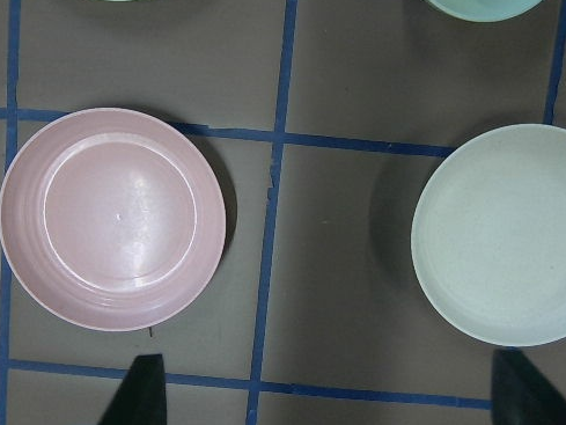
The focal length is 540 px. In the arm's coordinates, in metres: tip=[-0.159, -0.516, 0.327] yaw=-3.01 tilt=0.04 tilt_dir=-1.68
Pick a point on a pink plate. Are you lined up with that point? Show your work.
Pink plate: pixel (111, 214)
Where the gripper would land: (296, 206)
Error right in the image ~ -0.172 m
Error up in the image ~ -0.003 m
Image right, in the arm's axes = (cos(yaw), sin(yaw)) = (cos(-3.01), sin(-3.01)) = (-0.991, -0.131)
Image up, in the arm's axes = (-sin(yaw), cos(yaw)) = (0.131, -0.991)
Move = error right * image right + error up * image up = -0.172 * (-0.991, -0.131) + (-0.003) * (0.131, -0.991) = (0.170, 0.026) m
New position = tip + move = (-0.159, -0.516) + (0.170, 0.026) = (0.011, -0.490) m
Distance to move = sqrt(0.170**2 + 0.026**2) = 0.172 m
Lined up (within 0.02 m)? 0.172 >= 0.02, so no
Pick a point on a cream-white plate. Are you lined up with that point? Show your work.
Cream-white plate: pixel (526, 226)
Where the gripper would land: (296, 206)
Error right in the image ~ 0.211 m
Error up in the image ~ -0.023 m
Image right, in the arm's axes = (cos(yaw), sin(yaw)) = (cos(-3.01), sin(-3.01)) = (-0.991, -0.131)
Image up, in the arm's axes = (-sin(yaw), cos(yaw)) = (0.131, -0.991)
Move = error right * image right + error up * image up = 0.211 * (-0.991, -0.131) + (-0.023) * (0.131, -0.991) = (-0.212, -0.005) m
New position = tip + move = (-0.159, -0.516) + (-0.212, -0.005) = (-0.371, -0.521) m
Distance to move = sqrt((-0.212)**2 + (-0.005)**2) = 0.212 m
Lined up (within 0.02 m)? 0.212 >= 0.02, so no
